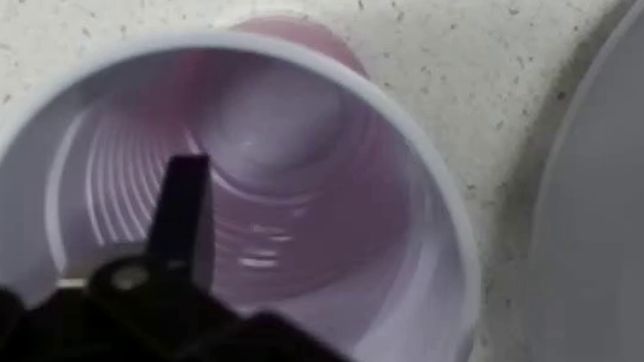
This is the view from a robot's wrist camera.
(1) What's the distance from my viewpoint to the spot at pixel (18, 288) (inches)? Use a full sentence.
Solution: The camera is separated from the spot at pixel (18, 288) by 6.8 inches.
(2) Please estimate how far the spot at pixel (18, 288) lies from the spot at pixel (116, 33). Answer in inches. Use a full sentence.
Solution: In the real scene, the spot at pixel (18, 288) and the spot at pixel (116, 33) are separated by 4.4 inches, point to point.
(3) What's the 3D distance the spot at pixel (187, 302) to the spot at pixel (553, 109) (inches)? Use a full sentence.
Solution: The estimated distance from the spot at pixel (553, 109) to the spot at pixel (187, 302) is 7.1 inches.
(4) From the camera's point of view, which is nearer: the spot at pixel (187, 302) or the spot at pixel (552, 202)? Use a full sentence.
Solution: Between the spot at pixel (187, 302) and the spot at pixel (552, 202), the one that comes first in depth is the spot at pixel (187, 302).
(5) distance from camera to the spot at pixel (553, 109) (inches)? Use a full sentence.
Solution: As far as I can tell, the spot at pixel (553, 109) is 10.4 inches from the camera.
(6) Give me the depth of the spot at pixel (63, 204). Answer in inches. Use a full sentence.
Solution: The depth of the spot at pixel (63, 204) is 7.4 inches.
